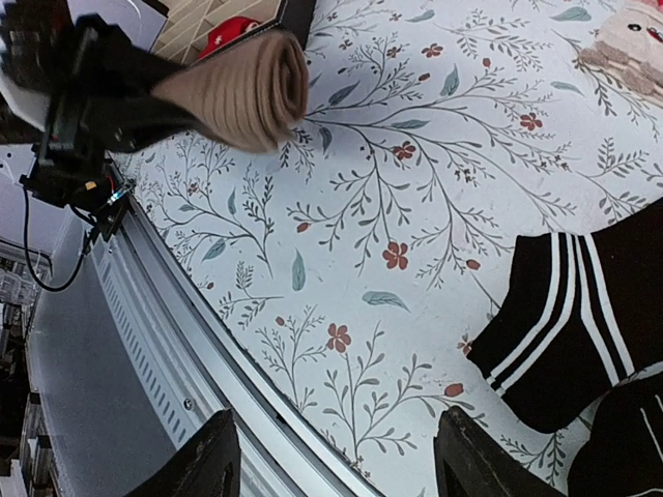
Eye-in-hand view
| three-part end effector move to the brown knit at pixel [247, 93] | 0.040 meters to the left, 0.087 meters up and 0.103 meters forward |
